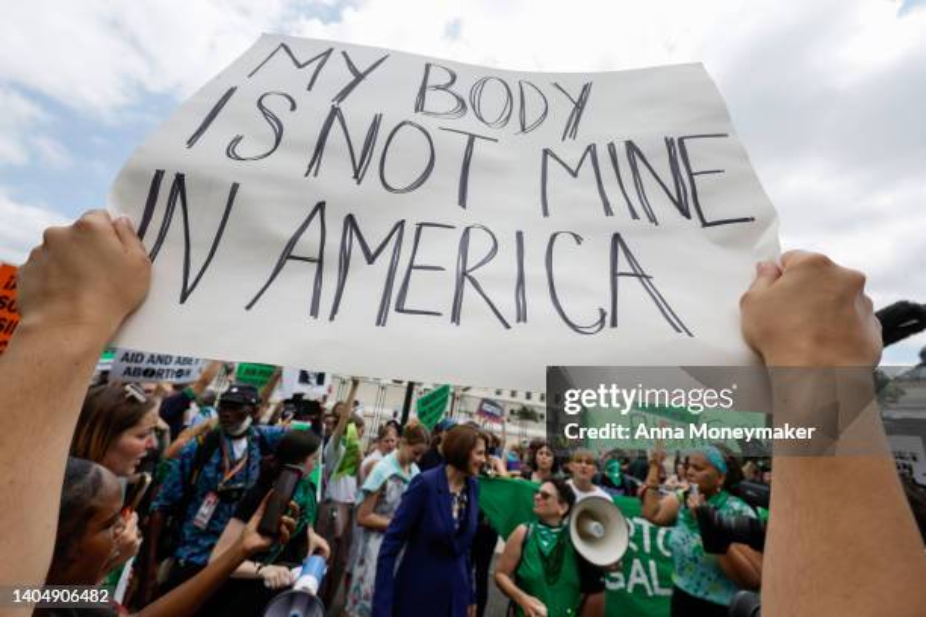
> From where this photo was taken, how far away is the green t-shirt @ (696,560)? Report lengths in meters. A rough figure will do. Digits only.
2.7
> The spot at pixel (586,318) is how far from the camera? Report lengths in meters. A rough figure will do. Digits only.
1.2
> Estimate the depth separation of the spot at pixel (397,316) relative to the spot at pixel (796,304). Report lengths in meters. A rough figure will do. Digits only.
0.2
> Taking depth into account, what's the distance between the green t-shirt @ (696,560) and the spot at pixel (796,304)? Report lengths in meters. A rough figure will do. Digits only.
2.1
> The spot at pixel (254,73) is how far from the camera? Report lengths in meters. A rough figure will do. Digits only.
1.4
